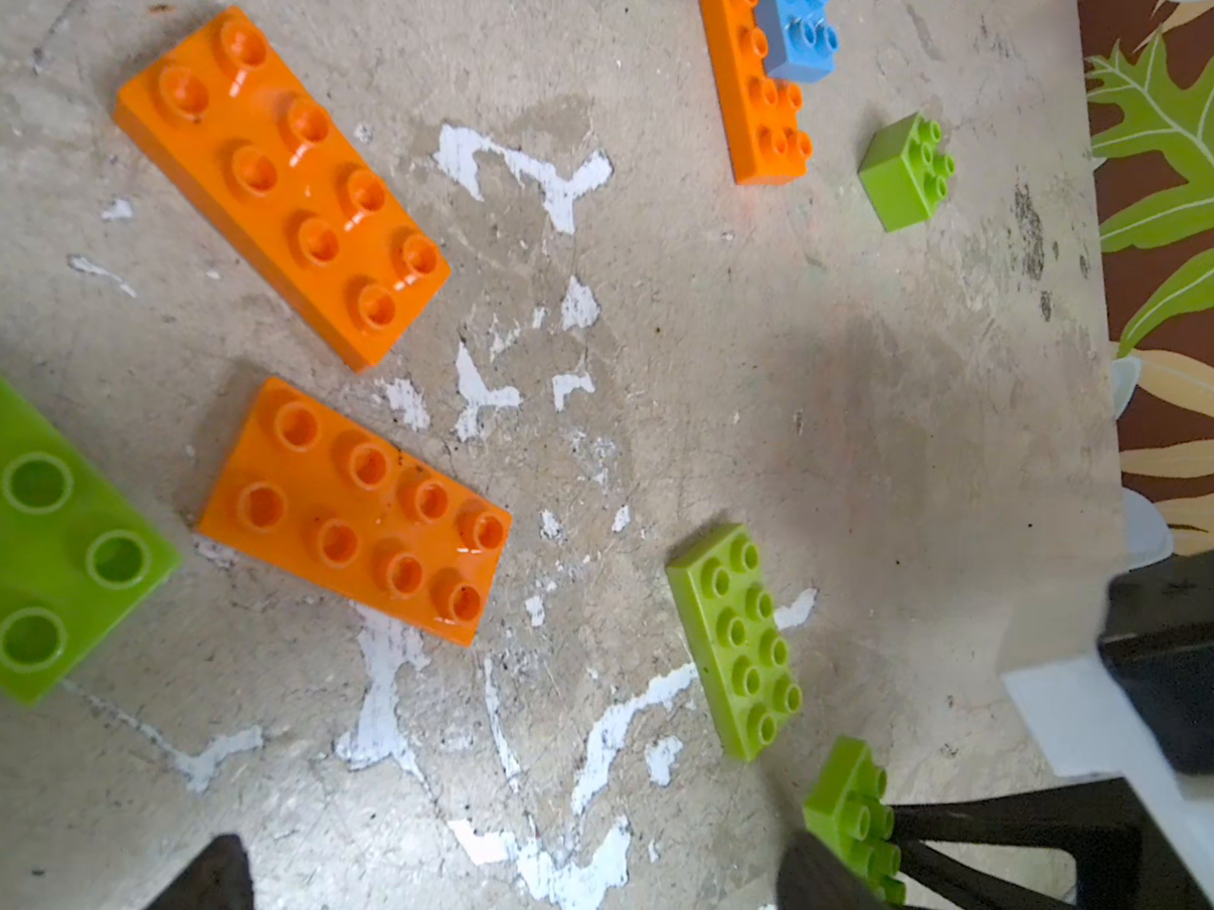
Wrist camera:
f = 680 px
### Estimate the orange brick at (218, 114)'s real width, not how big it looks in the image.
3.2 cm

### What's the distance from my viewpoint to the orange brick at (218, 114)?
12.9 cm

